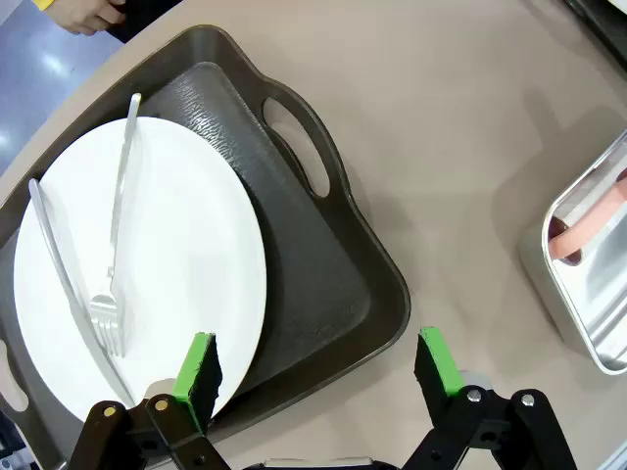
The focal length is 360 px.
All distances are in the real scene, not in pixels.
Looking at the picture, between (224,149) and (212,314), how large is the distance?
123 millimetres

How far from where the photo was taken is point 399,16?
0.844 ft

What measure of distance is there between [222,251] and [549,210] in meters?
0.204

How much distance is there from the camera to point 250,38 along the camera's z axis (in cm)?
27.1

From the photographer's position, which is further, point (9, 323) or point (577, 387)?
point (9, 323)

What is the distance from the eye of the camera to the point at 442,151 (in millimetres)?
241

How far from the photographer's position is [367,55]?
0.256 metres

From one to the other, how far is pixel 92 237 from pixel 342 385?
223mm

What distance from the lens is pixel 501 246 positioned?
22.8 cm

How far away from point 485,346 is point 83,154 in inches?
13.76

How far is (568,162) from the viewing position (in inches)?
8.95

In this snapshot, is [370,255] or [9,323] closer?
[370,255]

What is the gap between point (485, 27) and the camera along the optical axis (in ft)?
0.811

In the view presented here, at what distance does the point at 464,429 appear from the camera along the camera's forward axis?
7.5 centimetres

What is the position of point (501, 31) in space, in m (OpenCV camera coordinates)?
(0.166, -0.184, 0.245)

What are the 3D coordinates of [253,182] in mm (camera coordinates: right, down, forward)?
(-43, -42, 252)

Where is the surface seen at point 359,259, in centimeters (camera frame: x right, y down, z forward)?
(3.0, 1.3, 23.0)

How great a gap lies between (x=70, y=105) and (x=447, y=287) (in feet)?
1.285

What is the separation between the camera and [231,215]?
0.229 meters

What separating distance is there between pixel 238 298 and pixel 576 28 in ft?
1.301
